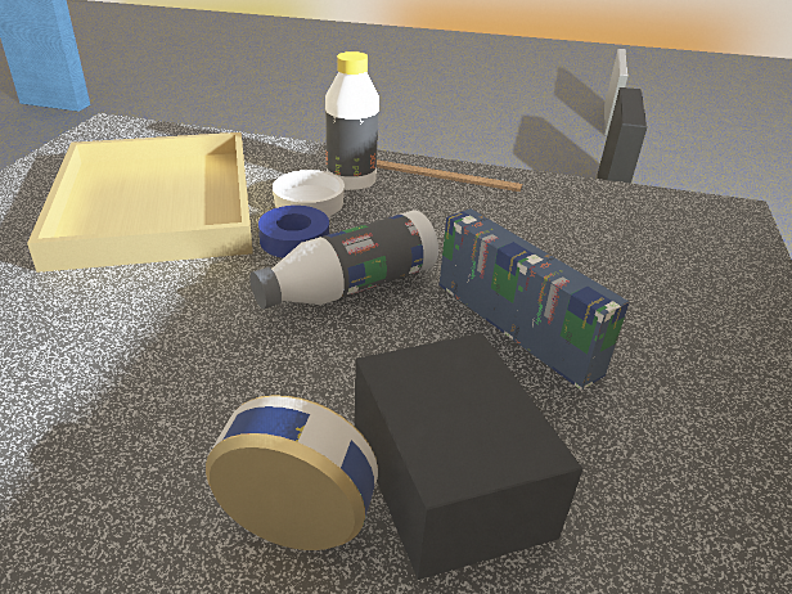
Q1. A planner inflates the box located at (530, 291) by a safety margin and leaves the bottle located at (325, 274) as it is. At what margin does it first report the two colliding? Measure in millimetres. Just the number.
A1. 9

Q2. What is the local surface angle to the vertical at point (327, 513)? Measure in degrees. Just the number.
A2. 0

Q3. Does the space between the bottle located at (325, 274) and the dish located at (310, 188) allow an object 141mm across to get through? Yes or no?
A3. No

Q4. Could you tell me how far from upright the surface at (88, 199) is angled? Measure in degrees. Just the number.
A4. 90

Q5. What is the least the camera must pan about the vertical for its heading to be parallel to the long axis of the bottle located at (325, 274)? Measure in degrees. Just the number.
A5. 54

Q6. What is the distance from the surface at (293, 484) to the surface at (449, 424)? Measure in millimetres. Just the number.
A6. 87

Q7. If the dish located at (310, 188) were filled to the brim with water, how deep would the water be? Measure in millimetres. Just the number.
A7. 15

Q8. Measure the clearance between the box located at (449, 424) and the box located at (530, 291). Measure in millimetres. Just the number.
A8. 69

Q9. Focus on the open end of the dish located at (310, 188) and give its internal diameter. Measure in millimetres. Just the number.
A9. 63

